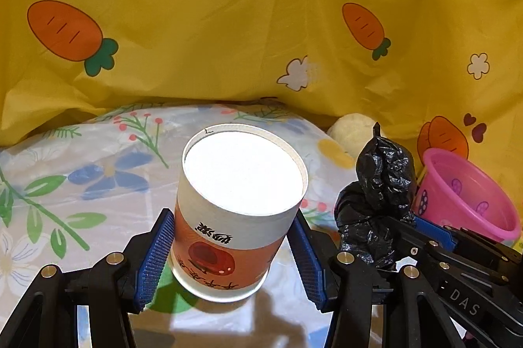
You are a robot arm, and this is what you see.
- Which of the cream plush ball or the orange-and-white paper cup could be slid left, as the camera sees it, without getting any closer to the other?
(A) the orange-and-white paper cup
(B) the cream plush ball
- (A) the orange-and-white paper cup
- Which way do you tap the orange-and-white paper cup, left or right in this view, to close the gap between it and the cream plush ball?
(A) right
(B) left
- (A) right
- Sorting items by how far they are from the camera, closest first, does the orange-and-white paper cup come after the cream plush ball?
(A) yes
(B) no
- (B) no
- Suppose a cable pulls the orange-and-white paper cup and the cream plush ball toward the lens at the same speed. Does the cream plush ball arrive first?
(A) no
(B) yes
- (A) no
